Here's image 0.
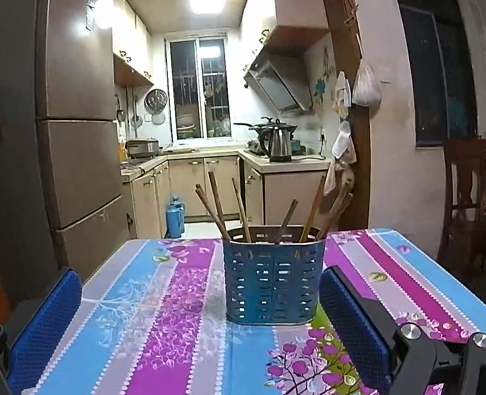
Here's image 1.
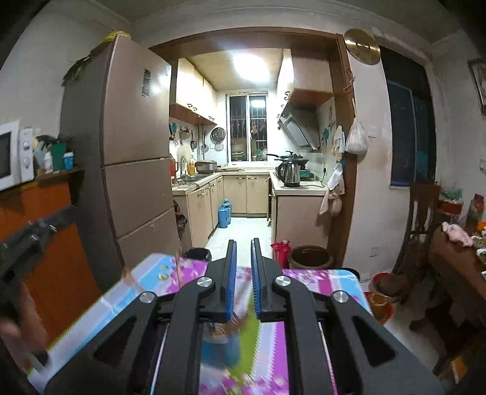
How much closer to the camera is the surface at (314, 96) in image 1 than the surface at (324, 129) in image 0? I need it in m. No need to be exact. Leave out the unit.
0.7
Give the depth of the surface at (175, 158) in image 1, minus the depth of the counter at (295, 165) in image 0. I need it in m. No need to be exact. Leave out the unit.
0.6
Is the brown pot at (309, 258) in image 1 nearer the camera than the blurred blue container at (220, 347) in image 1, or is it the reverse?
blurred blue container
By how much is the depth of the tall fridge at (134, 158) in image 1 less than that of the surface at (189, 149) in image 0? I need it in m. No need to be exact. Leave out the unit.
2.5
